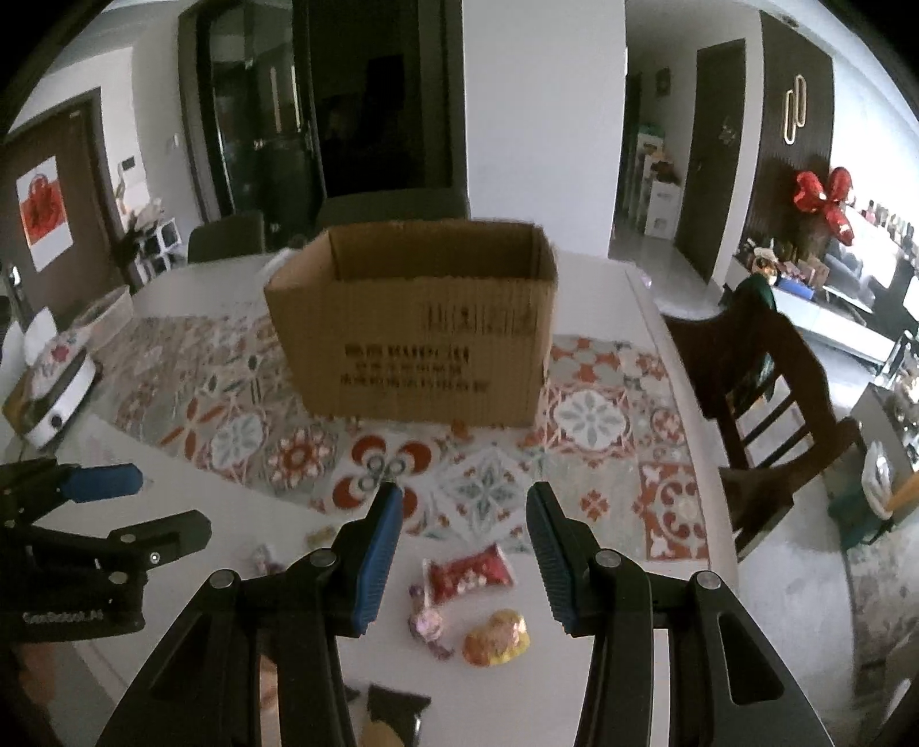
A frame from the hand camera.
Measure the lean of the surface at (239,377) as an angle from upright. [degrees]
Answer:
90°
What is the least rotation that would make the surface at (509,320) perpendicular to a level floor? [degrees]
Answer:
0°
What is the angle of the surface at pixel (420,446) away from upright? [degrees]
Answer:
90°
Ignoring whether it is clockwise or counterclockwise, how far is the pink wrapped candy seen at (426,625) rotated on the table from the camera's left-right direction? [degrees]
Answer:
73°
